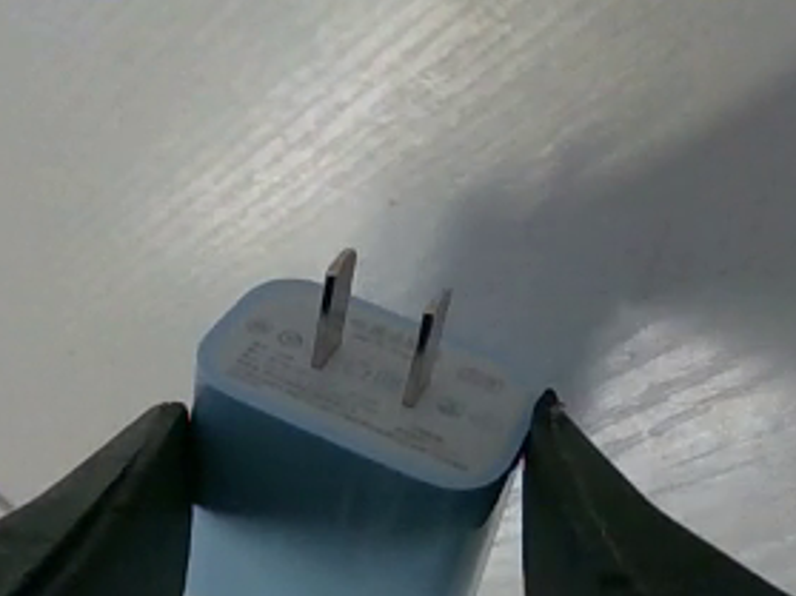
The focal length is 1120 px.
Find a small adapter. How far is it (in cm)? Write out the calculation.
Pixel: (358, 440)
Opposite edges: (195, 415), (494, 511)
Apparent span = √((494 − 195)² + (511 − 415)²) = 314 px
Physical span ≈ 3.9 cm
Distance = focal length × physical span / apparent span = 1120 × 3.9 / 314 = 13.9 cm
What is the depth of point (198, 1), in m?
0.183
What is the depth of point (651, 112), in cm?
15.9
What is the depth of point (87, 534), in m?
0.099
